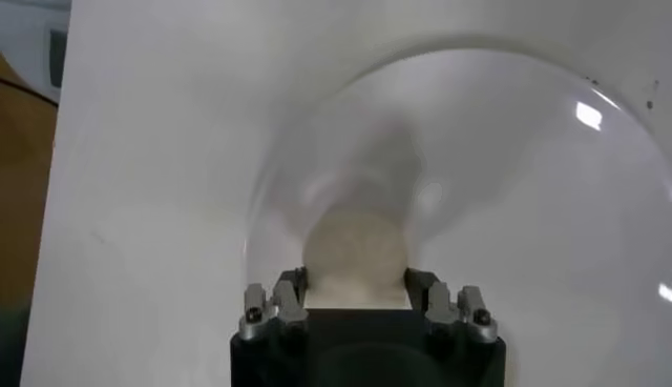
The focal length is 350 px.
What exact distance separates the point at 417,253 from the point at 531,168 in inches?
4.10

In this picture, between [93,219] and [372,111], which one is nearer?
[372,111]

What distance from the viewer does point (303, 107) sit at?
0.265 meters

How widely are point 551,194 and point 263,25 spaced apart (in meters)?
0.250

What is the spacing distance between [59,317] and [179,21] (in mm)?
248

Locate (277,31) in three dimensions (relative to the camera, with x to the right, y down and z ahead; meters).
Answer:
(-0.048, -0.127, 0.265)

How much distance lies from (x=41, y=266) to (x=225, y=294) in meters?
0.146

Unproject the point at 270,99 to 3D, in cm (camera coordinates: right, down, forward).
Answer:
(-5.3, -7.5, 26.6)

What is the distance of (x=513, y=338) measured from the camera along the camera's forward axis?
10.24 inches

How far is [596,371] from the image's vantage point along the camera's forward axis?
257 millimetres

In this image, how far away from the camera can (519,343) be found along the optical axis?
0.260 m

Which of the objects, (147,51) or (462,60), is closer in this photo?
(462,60)

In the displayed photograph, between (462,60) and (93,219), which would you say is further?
(93,219)

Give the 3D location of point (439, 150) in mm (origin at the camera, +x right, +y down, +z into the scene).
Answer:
(72, -34, 252)

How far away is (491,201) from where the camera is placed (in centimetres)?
25.7

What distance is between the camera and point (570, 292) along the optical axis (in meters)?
0.257

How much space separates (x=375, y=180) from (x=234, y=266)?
0.126 metres

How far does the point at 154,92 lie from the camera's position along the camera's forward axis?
0.878 feet

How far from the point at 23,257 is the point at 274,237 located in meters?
1.257

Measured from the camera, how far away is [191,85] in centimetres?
26.7

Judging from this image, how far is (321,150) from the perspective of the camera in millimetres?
244
